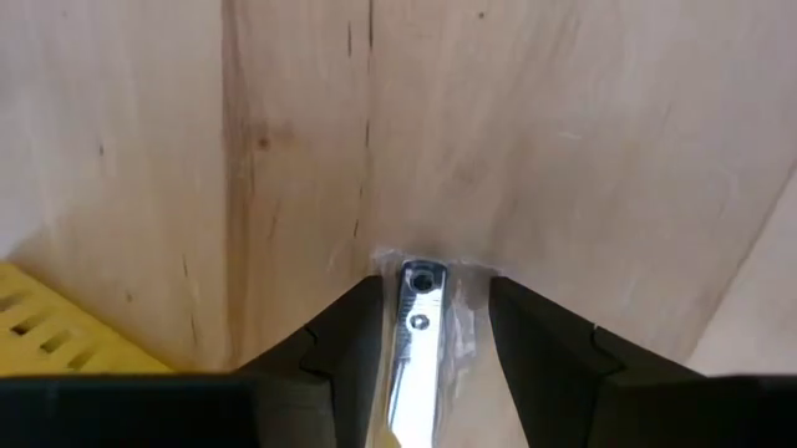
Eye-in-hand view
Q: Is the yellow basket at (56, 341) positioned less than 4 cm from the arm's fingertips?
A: No.
